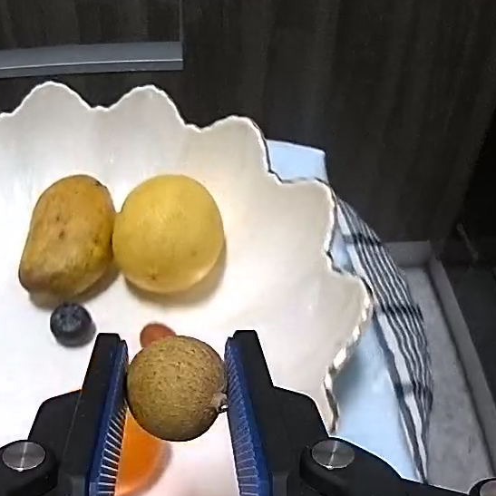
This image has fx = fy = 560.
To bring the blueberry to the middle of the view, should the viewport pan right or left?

Left.

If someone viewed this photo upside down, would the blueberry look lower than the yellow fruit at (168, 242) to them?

No.

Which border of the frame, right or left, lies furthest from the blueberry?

Right.

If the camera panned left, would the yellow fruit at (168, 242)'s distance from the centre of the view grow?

No.

